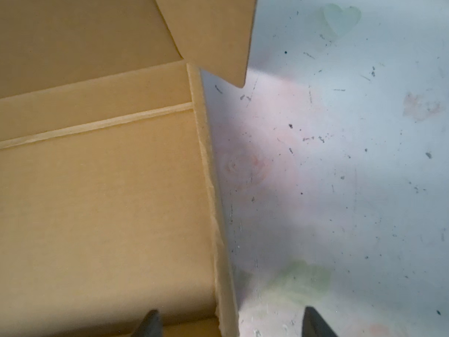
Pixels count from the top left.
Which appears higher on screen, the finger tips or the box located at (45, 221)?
The box located at (45, 221) is higher in the picture.

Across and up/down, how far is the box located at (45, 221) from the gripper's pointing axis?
In the gripper frame, pointing the fingers straight at the box located at (45, 221) calls for a shift of 0.148 m to the left and 0.033 m down.

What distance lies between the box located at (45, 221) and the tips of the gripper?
The distance separating the box from the fingertips is 0.182 m.

